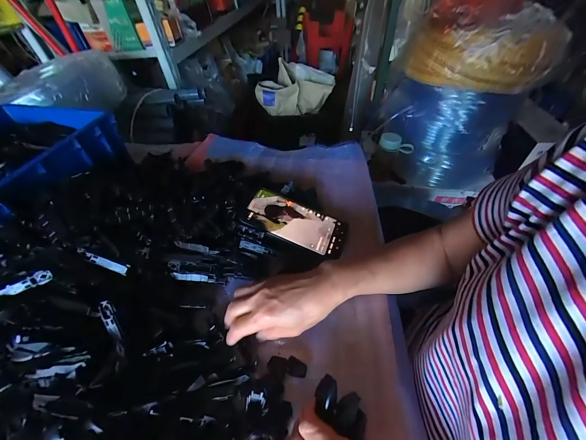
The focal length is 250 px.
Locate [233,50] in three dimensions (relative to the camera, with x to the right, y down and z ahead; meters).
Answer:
(-0.319, -0.904, 1.358)

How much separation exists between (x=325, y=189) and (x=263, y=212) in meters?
0.165

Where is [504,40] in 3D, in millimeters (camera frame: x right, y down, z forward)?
(461, -390, 555)

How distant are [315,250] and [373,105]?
107.0 cm

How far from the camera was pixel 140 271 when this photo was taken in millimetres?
338

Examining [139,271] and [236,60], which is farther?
[236,60]

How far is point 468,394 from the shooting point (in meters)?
0.191

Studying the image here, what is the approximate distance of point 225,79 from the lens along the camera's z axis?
1.214 metres

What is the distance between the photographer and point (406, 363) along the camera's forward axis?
0.988ft

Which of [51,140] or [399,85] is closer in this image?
[51,140]

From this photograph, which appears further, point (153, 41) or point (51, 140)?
point (153, 41)

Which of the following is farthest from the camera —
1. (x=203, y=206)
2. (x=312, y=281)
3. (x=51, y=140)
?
(x=51, y=140)

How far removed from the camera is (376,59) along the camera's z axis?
99.7 cm

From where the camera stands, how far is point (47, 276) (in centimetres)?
29.4

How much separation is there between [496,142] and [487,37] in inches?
12.40

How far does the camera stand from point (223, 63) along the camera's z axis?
1.243m

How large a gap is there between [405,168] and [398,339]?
0.676 meters

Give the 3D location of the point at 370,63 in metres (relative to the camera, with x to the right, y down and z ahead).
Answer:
(0.302, -0.610, 0.991)

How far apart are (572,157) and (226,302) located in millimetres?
369

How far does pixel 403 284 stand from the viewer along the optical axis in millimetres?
322

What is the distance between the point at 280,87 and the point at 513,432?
3.635 feet

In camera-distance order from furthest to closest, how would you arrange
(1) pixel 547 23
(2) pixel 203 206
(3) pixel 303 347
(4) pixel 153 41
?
(4) pixel 153 41, (1) pixel 547 23, (2) pixel 203 206, (3) pixel 303 347

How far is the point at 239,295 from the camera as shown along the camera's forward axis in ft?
1.000
